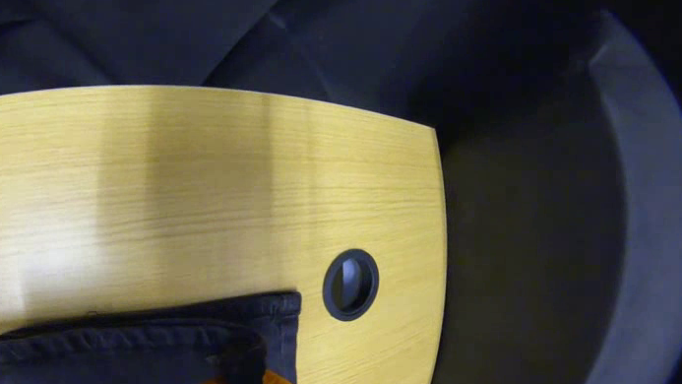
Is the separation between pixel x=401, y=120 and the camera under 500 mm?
Yes.
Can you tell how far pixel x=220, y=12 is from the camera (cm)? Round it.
Approximately 34 cm.
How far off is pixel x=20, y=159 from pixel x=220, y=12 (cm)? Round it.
Approximately 35 cm.
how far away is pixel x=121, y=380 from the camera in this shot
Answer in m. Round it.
Approximately 0.09 m.
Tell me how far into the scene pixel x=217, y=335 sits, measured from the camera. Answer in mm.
Approximately 132 mm.
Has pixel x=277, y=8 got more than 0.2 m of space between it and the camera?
Yes.
